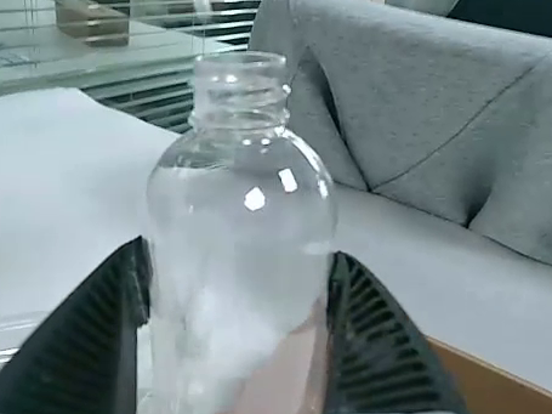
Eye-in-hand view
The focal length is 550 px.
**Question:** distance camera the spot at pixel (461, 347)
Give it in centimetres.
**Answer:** approx. 38.0 cm

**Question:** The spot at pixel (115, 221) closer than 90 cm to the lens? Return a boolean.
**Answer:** true

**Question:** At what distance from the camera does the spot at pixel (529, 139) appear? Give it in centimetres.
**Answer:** approx. 38.0 cm

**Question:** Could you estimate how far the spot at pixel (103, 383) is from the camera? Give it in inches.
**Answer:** approx. 3.5 in

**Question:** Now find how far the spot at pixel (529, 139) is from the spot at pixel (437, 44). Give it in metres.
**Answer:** approx. 0.089 m

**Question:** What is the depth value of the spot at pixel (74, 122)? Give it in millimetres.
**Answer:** approx. 649 mm

